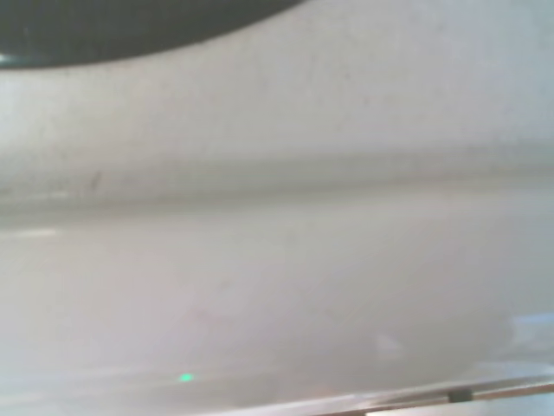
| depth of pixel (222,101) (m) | 0.078 |
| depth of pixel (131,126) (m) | 0.076 |
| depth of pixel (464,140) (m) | 0.082 |
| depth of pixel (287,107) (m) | 0.079 |
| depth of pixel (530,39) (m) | 0.083 |
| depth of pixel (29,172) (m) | 0.075 |
